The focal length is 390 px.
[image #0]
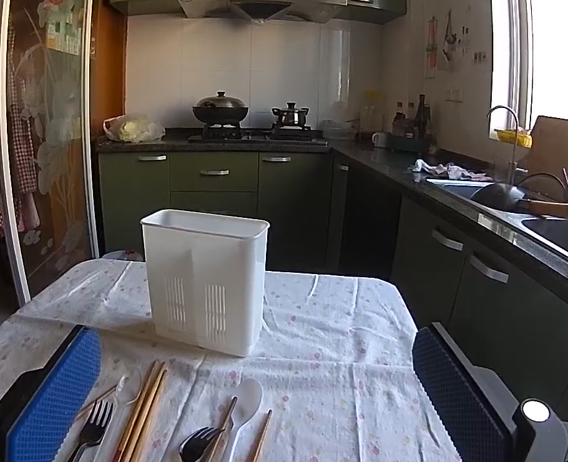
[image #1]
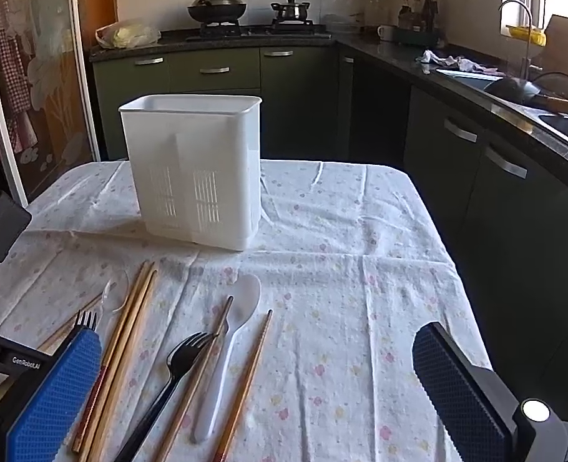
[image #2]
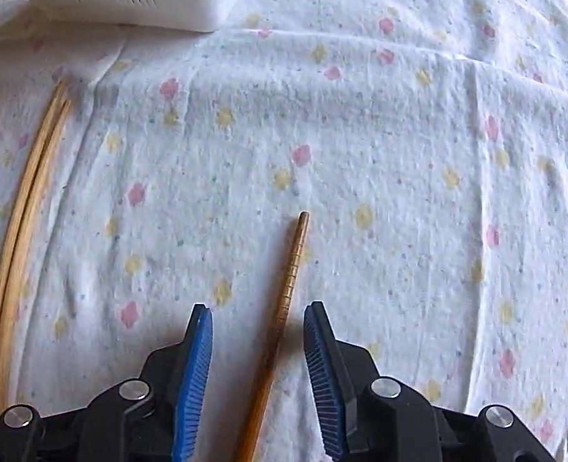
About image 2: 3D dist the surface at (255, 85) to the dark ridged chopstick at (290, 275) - 8 centimeters
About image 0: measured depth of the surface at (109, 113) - 205 centimeters
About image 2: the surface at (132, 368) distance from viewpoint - 13 centimeters
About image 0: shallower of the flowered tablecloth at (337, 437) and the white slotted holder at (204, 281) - the flowered tablecloth
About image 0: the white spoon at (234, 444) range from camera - 31 centimeters
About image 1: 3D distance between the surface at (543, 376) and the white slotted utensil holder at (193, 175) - 66 centimeters
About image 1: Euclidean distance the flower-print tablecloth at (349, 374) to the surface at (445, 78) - 94 centimeters
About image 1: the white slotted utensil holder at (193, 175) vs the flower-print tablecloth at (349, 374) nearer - the flower-print tablecloth
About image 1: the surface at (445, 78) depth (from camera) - 94 centimeters
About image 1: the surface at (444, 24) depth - 165 centimeters
